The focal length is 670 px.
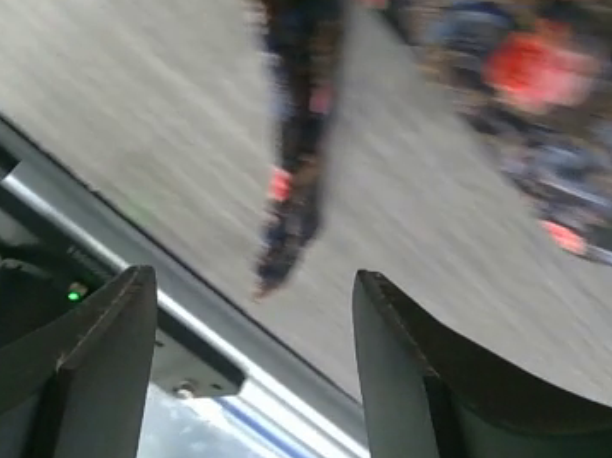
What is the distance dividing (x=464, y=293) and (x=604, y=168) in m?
0.077

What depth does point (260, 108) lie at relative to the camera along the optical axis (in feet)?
0.620

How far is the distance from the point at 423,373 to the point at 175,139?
5.74 inches

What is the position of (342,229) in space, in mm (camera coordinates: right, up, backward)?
(12, 0, -219)

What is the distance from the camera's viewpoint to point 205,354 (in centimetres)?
33.8

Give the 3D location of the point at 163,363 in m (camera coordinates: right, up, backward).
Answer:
(-0.076, -0.071, -0.355)

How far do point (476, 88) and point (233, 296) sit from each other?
158mm

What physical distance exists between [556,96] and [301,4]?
5.7 centimetres

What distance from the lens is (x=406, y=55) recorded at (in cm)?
15.8

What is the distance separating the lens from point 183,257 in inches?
10.74

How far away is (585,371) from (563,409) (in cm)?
17.5

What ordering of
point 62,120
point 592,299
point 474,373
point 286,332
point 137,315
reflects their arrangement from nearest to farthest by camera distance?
point 474,373
point 137,315
point 592,299
point 62,120
point 286,332

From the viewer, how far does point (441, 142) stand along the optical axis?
176mm

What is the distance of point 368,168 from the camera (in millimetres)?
193

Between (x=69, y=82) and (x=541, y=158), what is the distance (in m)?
0.144

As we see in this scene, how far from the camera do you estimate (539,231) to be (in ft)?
0.620

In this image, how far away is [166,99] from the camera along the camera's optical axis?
0.200 metres

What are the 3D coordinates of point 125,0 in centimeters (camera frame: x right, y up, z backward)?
(-4.8, 6.1, -17.4)

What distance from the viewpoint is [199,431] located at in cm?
43.5

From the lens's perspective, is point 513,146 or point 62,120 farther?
point 62,120

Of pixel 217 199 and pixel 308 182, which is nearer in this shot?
pixel 308 182

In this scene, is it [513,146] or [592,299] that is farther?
[592,299]

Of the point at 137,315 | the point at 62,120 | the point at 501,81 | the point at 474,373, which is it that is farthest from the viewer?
the point at 62,120
